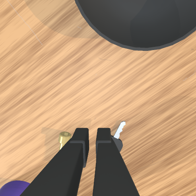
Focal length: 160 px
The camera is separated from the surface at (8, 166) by 23.5 centimetres.
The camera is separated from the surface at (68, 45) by 19.6 centimetres.
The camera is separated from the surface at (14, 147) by 22.9 centimetres.
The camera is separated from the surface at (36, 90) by 21.0 centimetres.
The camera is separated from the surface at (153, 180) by 22.8 centimetres.
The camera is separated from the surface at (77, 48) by 19.6 centimetres.
